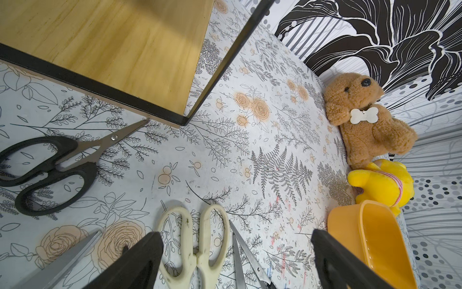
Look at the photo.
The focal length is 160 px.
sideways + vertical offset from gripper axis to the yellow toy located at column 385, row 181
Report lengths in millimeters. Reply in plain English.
To line the gripper up with the yellow toy located at column 385, row 181 in its own frame, it should move 325 millimeters to the right and 133 millimeters down.
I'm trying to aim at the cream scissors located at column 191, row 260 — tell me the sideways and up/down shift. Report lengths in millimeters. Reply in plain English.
Shift it 43 millimeters to the left and 83 millimeters down.
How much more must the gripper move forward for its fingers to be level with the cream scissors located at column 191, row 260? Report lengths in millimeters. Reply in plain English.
35 millimeters.
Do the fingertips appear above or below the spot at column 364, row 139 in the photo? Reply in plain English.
The fingertips appear below the spot at column 364, row 139 in the photo.
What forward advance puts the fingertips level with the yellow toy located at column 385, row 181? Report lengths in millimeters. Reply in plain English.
215 millimeters ahead.
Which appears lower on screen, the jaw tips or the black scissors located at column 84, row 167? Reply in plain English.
In the photo, the jaw tips appear lower than the black scissors located at column 84, row 167.
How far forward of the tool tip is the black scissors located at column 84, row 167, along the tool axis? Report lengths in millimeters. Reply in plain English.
Around 59 millimeters to go.
